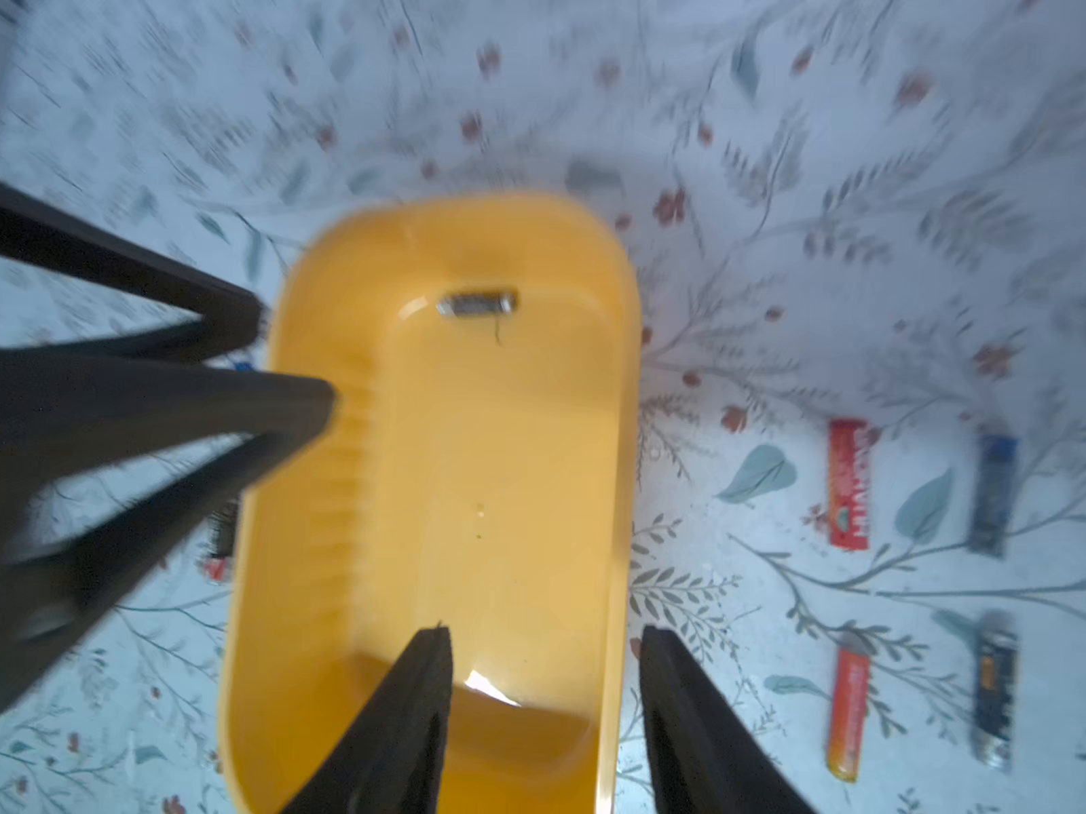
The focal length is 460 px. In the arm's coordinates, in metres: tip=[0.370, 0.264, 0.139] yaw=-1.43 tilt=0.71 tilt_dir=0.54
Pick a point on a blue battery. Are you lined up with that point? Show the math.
Blue battery: pixel (999, 448)
Spot straight below the gripper: (607, 592)
Gap right in the image ≈ 0.139 m
Gap up in the image ≈ 0.047 m
Image right, in the arm's axes = (cos(yaw), sin(yaw)) = (cos(-1.43), sin(-1.43)) = (0.140, -0.990)
Image up, in the arm's axes = (-sin(yaw), cos(yaw)) = (0.990, 0.140)
Move = gap right × image right + gap up × image up = 0.139 × (0.140, -0.990) + 0.047 × (0.990, 0.140) = (0.066, -0.131) m
Goal = tip + move = (0.370, 0.264) + (0.066, -0.131) = (0.436, 0.133) m
Length of the move = √(0.066² + (-0.131)²) = 0.147 m
Lined up (within 0.02 m)? 0.147 ≥ 0.02, so no
